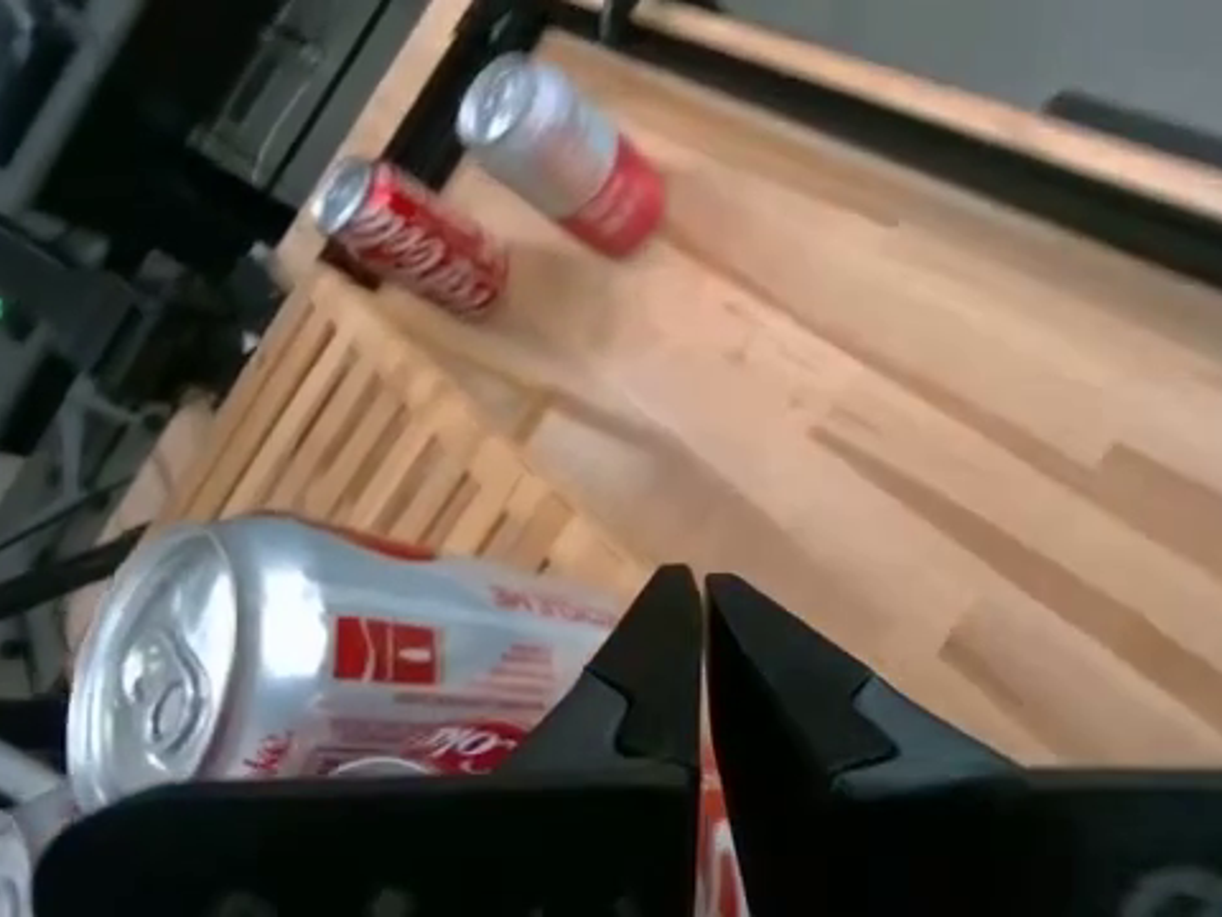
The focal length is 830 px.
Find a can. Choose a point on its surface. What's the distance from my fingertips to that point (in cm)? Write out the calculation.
Where the fingertips would meet: at (719, 598), depth ≈ 10.9 cm
Can: at (540, 138), depth ≈ 42.9 cm
Forward = object depth - fingertip depth = 42.9 - 10.9 = 32.0 cm
Right of the fingertips ≈ -6.2 cm
Down from the fingertips ≈ -18.5 cm
Straight-line distance = √(forward² + right² + down²) = √(32.0² + (-6.2)² + (-18.5)²) = 37.5 cm
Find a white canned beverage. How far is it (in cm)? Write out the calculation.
Pixel: (299, 640)
Opposite edges: (322, 529), (354, 759)
Apparent size = √((354 - 322)² + (759 - 529)²) = 232 px
True size ≈ 4.1 cm
Distance from the camera = focal length · true size / apparent size = 830 · 4.1 / 232 = 14.7 cm
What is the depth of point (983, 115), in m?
0.391
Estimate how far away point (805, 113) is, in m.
0.463
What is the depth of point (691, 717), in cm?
6.7
